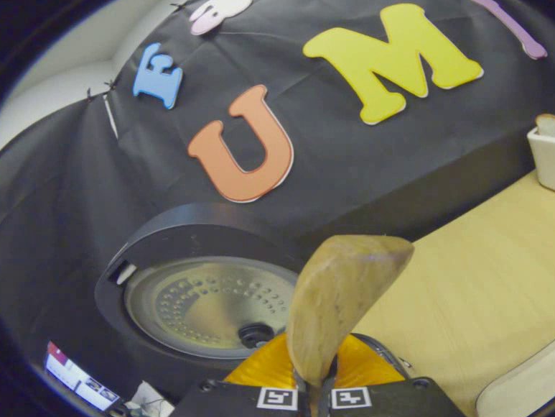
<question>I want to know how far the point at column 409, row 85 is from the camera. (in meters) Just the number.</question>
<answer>0.417</answer>
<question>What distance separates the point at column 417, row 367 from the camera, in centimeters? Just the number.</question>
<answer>23.9</answer>
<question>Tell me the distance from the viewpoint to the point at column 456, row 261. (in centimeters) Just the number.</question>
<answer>38.6</answer>
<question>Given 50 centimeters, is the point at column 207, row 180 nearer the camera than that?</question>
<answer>no</answer>
